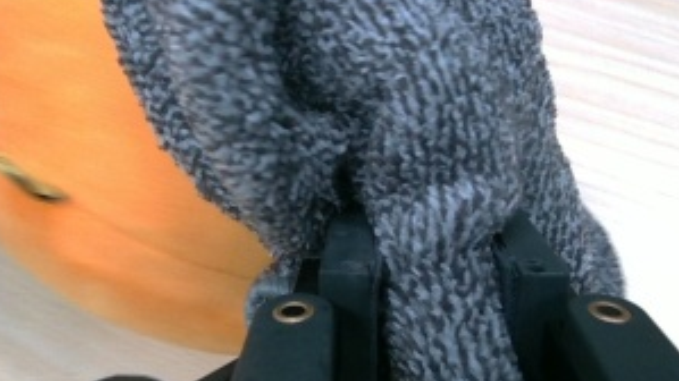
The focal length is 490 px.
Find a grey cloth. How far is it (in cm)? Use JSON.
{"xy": [330, 53], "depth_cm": 7.7}
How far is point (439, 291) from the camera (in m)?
0.075
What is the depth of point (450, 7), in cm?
8.2
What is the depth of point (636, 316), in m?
0.070
